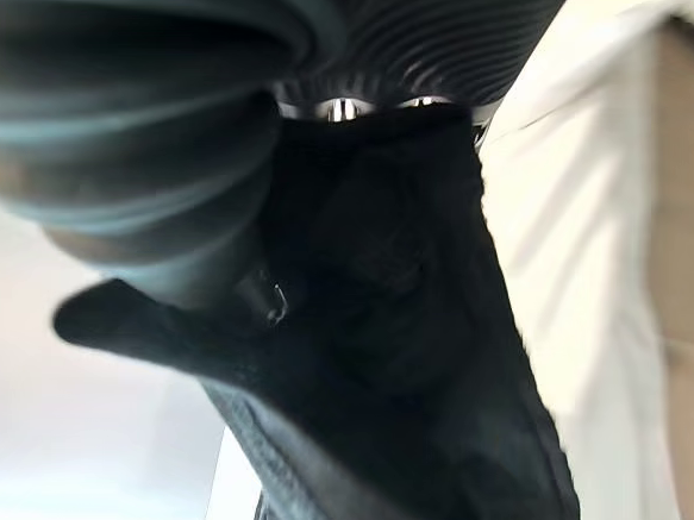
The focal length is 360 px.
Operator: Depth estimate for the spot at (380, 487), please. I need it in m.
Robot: 0.061
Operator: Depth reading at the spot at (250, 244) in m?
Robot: 0.066
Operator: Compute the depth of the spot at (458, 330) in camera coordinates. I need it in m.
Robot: 0.079
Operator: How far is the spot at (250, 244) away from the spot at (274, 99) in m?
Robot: 0.025
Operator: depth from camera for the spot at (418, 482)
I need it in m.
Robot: 0.064
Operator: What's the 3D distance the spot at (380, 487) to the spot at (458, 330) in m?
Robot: 0.036
